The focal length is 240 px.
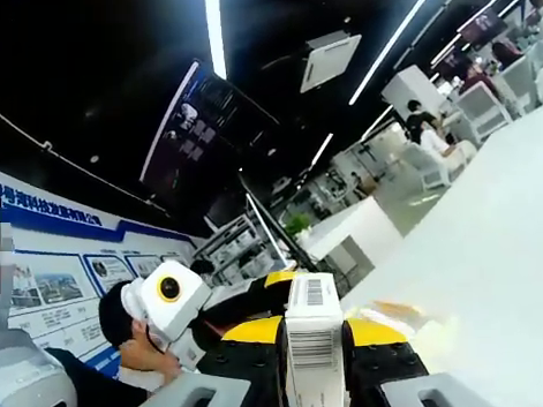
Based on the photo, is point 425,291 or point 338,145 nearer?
point 425,291

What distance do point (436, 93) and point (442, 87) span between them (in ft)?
0.789

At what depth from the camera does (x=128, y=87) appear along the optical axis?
183.2 cm

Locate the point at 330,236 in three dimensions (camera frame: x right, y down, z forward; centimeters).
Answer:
(48.9, 28.0, 198.8)

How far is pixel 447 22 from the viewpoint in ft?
9.330

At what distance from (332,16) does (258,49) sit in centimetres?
106.8

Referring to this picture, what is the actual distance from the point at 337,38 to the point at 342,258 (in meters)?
2.791

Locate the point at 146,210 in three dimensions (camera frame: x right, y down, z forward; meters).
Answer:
(-1.980, 0.090, 3.507)

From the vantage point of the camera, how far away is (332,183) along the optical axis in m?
4.818

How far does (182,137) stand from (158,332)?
0.733m

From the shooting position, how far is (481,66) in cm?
182.1

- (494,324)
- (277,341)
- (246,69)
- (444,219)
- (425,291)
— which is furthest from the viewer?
(246,69)

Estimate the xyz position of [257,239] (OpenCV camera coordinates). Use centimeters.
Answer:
(-25.4, 63.9, 437.8)

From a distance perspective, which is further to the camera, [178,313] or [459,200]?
[459,200]

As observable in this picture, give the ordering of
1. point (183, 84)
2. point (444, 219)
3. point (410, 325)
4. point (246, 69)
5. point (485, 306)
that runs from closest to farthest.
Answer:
point (485, 306), point (410, 325), point (444, 219), point (183, 84), point (246, 69)

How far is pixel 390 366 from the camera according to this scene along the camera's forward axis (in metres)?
0.061

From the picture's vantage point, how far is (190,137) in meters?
0.806

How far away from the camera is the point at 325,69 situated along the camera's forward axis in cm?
314.1

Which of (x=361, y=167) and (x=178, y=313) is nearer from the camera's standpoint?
(x=178, y=313)

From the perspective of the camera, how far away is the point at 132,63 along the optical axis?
5.392ft

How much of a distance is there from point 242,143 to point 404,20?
4.253m

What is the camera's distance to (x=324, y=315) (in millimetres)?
105

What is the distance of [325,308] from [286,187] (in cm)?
506.0
